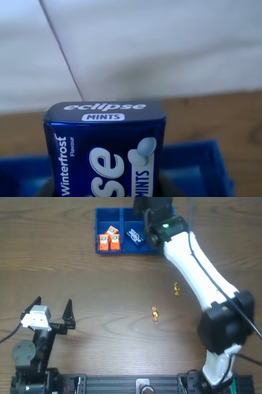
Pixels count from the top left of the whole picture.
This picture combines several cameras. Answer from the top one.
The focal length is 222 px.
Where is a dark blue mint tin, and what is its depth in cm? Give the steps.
Pixel: (106, 144)
Edge pixels: (51, 163), (158, 163)
Apparent size = 158 - 51 = 107 px
Actual size ≈ 3.4 cm
Depth = focal length × actual size / apparent size = 222 × 3.4 / 107 = 7.1 cm
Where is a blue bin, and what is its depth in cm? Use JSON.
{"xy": [204, 178], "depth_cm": 31.7}
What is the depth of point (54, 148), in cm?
6.8
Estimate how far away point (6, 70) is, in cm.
32.5
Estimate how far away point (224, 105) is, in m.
0.395
